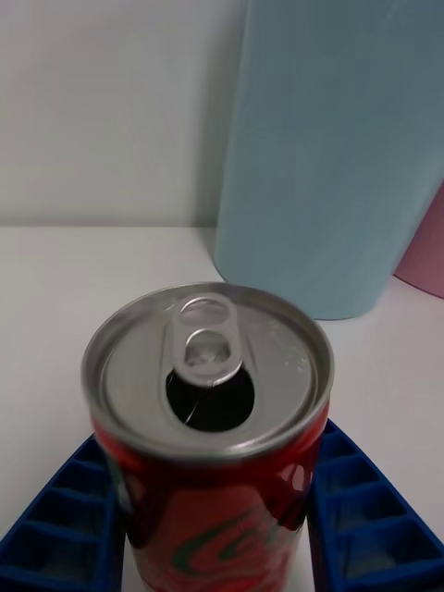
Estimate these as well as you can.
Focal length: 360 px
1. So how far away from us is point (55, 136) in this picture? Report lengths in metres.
0.289 metres
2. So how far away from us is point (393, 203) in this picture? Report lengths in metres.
0.222 metres
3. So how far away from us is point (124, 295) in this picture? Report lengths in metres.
0.263 metres
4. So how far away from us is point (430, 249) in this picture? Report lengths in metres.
0.312 metres
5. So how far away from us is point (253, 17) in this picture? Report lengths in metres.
0.207 metres
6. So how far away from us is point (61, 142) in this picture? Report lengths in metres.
0.293 metres
